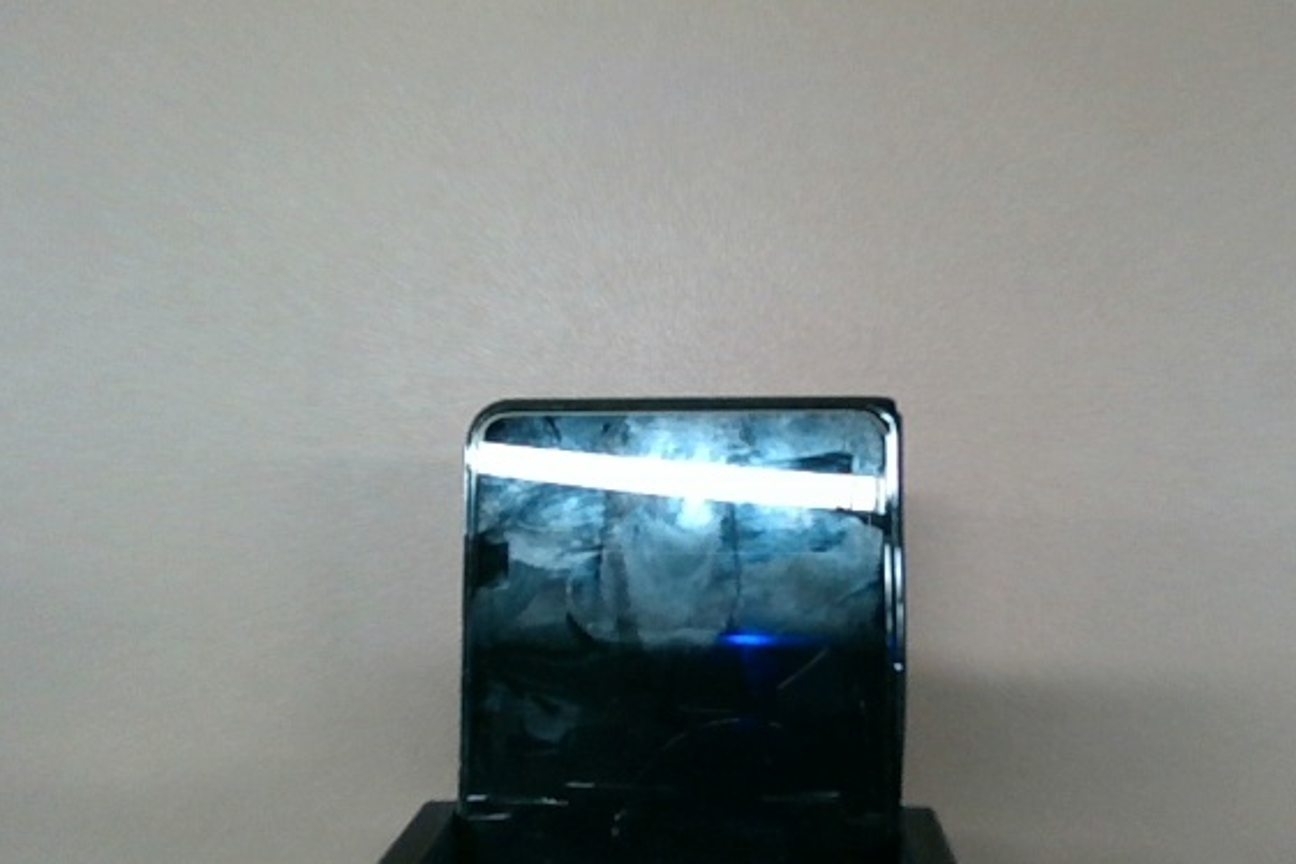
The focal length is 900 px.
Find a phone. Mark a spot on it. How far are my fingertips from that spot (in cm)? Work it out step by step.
Where the fingertips would meet: at (686, 844), depth: about 16.4 cm
Phone: at (684, 601), depth: about 14.5 cm
Ahead = object depth - fingertip depth = 14.5 - 16.4 = -1.9 cm
Right of the fingertips: about 0.1 cm
Down from the fingertips: about -4.6 cm
Total distance = sqrt(ahead^2 + right^2 + down^2) = sqrt((-1.9)^2 + 0.1^2 + (-4.6)^2) = 5.0 cm
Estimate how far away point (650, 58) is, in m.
0.21
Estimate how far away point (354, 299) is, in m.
0.20
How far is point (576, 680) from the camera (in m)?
0.15
